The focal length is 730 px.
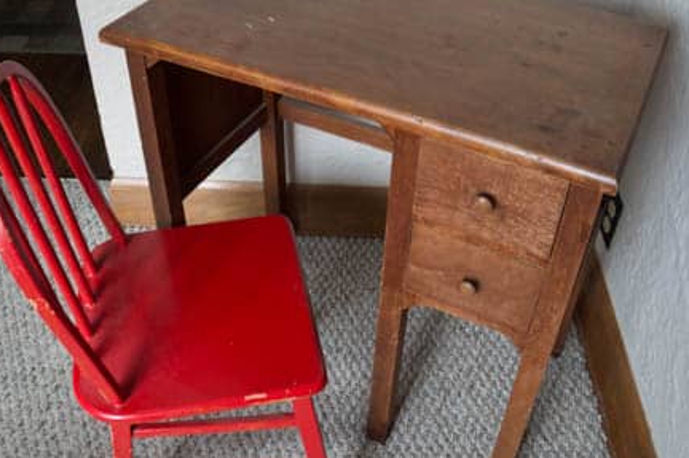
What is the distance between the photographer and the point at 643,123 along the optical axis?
4.11 ft

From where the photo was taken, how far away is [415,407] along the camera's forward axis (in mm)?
1339

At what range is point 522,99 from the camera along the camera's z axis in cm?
88

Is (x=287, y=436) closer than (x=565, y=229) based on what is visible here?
No

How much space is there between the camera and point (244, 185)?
163 centimetres

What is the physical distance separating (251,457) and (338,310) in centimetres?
37

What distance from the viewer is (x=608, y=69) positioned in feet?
3.11

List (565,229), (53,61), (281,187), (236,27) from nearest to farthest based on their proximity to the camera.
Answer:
(565,229) < (236,27) < (281,187) < (53,61)

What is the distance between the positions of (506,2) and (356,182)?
0.61 metres

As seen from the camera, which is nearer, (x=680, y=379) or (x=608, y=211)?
(x=680, y=379)

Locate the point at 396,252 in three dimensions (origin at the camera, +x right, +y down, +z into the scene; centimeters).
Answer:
(7, 3, 101)

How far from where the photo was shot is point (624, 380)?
4.14 ft

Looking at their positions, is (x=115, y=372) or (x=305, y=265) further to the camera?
(x=305, y=265)

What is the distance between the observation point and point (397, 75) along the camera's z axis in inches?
36.3

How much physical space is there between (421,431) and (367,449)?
4.1 inches

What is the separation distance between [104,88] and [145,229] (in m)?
0.35

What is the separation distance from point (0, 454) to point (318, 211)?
2.60 feet

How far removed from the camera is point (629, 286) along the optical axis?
129cm

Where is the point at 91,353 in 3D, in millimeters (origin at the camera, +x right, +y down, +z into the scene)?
(-290, 143, 836)

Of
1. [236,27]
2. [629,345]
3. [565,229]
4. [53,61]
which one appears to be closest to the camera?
[565,229]

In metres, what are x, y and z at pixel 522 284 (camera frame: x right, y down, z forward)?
(0.23, 0.07, 0.94)

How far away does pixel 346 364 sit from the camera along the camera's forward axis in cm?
140

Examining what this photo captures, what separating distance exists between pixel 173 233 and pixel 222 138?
0.28m
